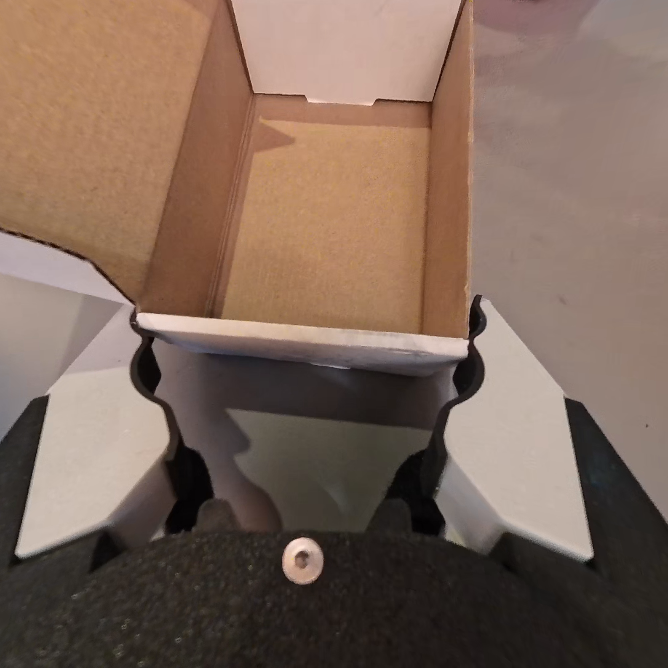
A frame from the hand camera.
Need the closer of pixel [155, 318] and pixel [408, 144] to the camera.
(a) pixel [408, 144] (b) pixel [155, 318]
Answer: (b)
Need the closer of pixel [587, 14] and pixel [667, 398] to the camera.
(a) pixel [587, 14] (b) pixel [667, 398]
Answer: (b)
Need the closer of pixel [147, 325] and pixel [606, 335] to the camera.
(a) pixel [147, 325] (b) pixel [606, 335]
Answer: (a)
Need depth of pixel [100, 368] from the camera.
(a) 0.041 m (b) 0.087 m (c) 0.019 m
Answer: (b)
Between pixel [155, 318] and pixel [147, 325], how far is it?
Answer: 0.003 m
